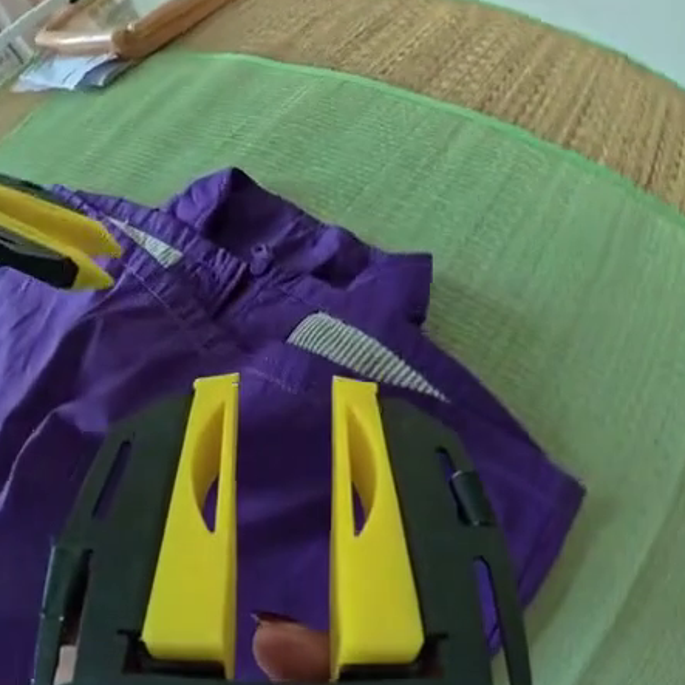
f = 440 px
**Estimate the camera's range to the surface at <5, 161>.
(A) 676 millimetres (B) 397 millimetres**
A

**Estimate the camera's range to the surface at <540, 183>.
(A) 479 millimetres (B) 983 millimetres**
A

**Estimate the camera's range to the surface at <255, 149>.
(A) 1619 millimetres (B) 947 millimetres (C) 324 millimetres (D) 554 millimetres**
D

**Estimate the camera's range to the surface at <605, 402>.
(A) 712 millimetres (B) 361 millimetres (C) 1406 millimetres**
B

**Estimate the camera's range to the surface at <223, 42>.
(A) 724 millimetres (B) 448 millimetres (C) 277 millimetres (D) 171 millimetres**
A

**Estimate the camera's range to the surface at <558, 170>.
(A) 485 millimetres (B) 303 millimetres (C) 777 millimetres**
A

